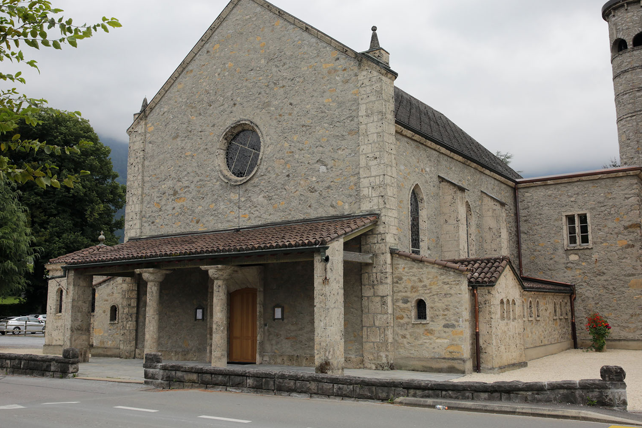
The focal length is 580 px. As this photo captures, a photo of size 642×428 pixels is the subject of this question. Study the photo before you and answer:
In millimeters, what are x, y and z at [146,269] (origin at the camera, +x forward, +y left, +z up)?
(17297, 5112, -1616)

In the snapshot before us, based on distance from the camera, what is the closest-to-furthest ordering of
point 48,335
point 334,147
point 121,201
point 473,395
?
point 473,395 → point 334,147 → point 48,335 → point 121,201

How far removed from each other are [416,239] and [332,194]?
10.6ft

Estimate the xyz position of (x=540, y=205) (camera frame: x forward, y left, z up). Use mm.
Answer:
(25252, -9689, 359)

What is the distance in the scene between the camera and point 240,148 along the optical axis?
1906cm

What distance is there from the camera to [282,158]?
58.3 feet

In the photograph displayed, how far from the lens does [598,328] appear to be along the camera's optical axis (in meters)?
21.1

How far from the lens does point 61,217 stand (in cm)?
3856

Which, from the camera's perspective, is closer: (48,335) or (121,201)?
(48,335)

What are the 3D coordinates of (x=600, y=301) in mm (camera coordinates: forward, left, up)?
(23049, -11226, -3536)

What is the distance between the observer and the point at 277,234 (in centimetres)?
1576

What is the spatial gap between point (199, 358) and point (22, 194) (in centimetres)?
2355

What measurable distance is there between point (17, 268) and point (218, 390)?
1759cm

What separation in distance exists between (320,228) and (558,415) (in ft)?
26.1

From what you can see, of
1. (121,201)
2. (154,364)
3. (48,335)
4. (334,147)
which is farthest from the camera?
(121,201)

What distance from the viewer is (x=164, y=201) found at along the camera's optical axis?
2050 centimetres

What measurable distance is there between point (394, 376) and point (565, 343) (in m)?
11.6

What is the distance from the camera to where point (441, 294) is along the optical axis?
14596 millimetres

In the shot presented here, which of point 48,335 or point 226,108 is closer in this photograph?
point 226,108

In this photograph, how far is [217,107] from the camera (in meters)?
19.6

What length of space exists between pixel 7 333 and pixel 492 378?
117ft

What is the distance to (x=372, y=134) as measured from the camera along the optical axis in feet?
52.6

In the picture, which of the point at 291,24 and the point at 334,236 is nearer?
the point at 334,236
